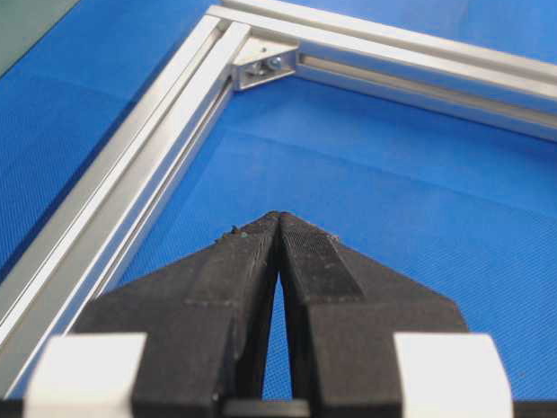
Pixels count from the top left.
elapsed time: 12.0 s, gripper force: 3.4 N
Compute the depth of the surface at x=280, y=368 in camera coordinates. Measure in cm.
That's 22.8 centimeters.

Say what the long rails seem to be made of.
They seem to be made of aluminium.

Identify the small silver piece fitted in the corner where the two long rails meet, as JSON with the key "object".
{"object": "corner bracket"}

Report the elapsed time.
12.0 s

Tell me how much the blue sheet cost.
Can't tell from the photo

